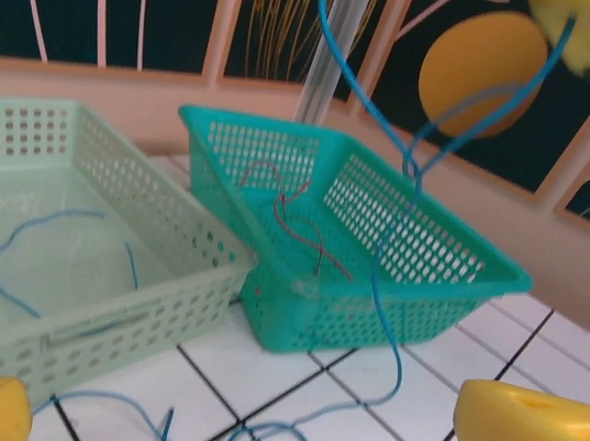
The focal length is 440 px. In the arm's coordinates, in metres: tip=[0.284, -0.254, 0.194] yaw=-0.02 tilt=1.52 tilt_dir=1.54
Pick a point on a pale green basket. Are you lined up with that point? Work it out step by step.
Pale green basket: at (162, 305)
Spot straight below the gripper: below the picture
Offset right in the picture ≈ -0.022 m
Offset up in the picture ≈ 0.165 m
Picture right, in the arm's axes = (cos(yaw), sin(yaw)) = (cos(-0.02), sin(-0.02)) = (1.000, -0.020)
Picture up, in the arm's axes = (-sin(yaw), cos(yaw)) = (0.020, 1.000)
Move = offset right × picture right + offset up × picture up = -0.022 × (1.000, -0.020) + 0.165 × (0.020, 1.000) = (-0.019, 0.165) m
New position = tip + move = (0.284, -0.254) + (-0.019, 0.165) = (0.265, -0.089) m
Distance to move = √((-0.019)² + 0.165²) = 0.166 m
Lined up (within 0.02 m)? 0.166 ≥ 0.02, so no
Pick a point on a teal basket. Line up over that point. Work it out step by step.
Teal basket: at (403, 250)
Spot straight below the gripper: below the picture
Offset right in the picture ≈ 0.228 m
Offset up in the picture ≈ 0.364 m
Picture right, in the arm's axes = (cos(yaw), sin(yaw)) = (cos(-0.02), sin(-0.02)) = (1.000, -0.020)
Picture up, in the arm's axes = (-sin(yaw), cos(yaw)) = (0.020, 1.000)
Move = offset right × picture right + offset up × picture up = 0.228 × (1.000, -0.020) + 0.364 × (0.020, 1.000) = (0.235, 0.359) m
New position = tip + move = (0.284, -0.254) + (0.235, 0.359) = (0.519, 0.105) m
Distance to move = √(0.235² + 0.359²) = 0.429 m
Lined up before moving (within 0.02 m)? 0.429 ≥ 0.02, so no
